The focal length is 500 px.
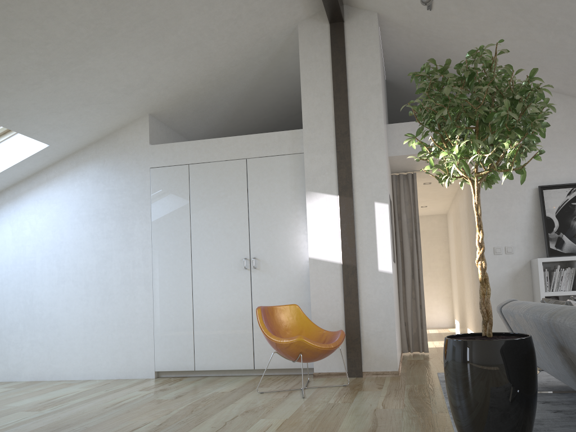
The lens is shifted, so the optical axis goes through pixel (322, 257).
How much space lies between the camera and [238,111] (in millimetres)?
6257

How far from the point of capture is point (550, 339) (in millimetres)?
2584

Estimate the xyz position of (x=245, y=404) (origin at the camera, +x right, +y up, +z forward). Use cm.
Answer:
(-58, -111, 377)

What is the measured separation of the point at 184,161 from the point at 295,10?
1890 millimetres

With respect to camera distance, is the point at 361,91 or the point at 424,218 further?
the point at 424,218

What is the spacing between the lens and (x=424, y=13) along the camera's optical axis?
15.2 ft

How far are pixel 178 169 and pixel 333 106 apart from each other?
1795 millimetres

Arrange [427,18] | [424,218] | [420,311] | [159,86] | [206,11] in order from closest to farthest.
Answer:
[206,11] → [427,18] → [159,86] → [420,311] → [424,218]

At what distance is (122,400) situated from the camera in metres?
4.15

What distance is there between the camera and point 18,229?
221 inches

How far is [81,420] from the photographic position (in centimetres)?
349

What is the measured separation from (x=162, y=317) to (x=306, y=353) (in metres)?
2.03

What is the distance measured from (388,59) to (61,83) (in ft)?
11.5

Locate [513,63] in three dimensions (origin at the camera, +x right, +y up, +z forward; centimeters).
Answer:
(192, 195, 502)

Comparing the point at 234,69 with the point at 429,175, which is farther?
the point at 429,175

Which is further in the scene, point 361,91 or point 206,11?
point 361,91

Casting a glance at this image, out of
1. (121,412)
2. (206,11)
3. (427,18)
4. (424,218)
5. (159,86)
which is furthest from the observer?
(424,218)

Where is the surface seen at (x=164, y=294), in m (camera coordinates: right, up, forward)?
(-1.67, -0.39, 5.28)

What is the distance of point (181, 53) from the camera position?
471cm

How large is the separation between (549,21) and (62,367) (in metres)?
5.81

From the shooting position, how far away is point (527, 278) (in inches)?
207

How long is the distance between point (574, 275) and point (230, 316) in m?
3.47

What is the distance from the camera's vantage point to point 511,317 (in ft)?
11.3
